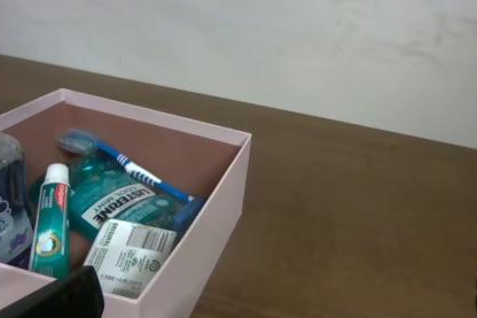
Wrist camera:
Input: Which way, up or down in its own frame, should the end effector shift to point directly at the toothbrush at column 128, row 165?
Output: down
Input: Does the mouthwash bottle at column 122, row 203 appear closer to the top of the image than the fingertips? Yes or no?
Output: Yes
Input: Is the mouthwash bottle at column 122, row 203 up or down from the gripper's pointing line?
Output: down
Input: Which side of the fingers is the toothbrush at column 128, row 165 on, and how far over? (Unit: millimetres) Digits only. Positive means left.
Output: 149
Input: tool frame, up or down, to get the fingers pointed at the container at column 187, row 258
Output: down
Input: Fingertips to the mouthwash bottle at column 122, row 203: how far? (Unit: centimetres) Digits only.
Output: 25.5
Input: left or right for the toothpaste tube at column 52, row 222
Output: left
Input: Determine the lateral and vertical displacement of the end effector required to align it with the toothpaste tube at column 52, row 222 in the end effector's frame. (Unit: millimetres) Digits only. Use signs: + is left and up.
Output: [174, -95]
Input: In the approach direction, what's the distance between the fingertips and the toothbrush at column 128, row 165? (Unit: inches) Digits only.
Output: 9.9
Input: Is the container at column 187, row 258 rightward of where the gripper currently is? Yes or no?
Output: No
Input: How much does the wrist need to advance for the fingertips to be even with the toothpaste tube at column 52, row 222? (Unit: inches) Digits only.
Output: 6.3
